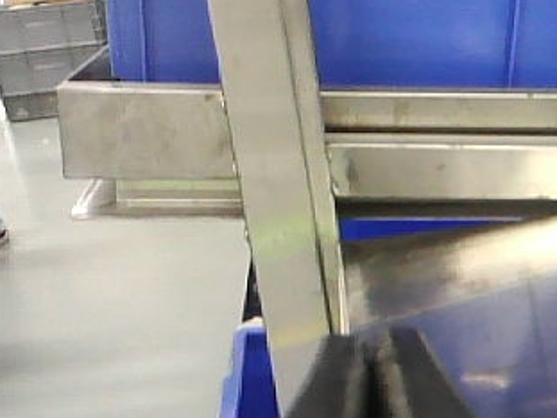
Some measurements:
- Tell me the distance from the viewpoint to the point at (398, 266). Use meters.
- 0.578 m
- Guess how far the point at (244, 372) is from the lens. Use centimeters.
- 106.4 cm
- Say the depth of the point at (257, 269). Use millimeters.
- 625 mm
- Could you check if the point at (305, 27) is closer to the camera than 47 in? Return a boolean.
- true
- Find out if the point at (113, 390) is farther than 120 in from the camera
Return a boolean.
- false
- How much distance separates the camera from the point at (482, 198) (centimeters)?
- 63.4 cm
